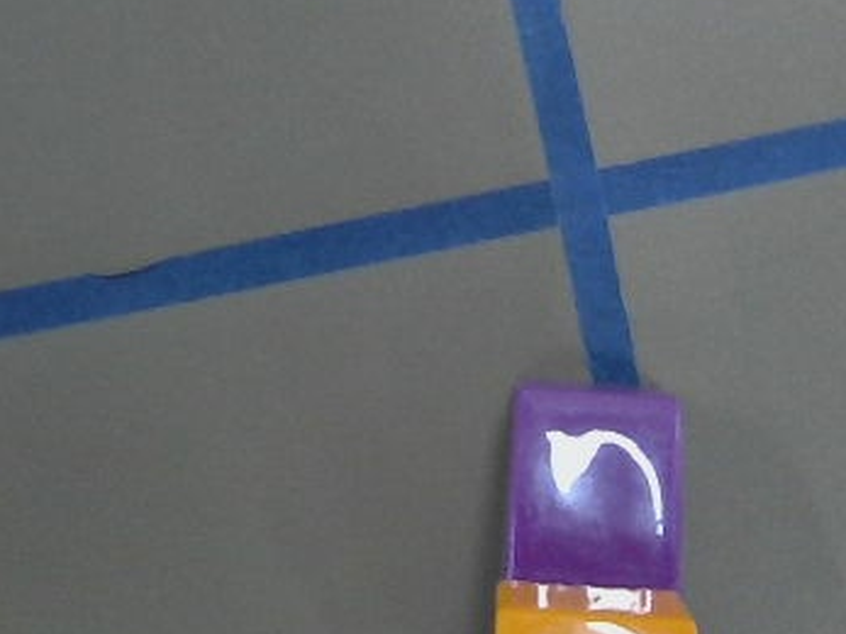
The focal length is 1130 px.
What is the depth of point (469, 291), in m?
0.235
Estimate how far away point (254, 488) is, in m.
0.238
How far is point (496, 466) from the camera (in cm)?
23.4
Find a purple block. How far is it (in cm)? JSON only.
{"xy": [598, 449], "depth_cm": 20.9}
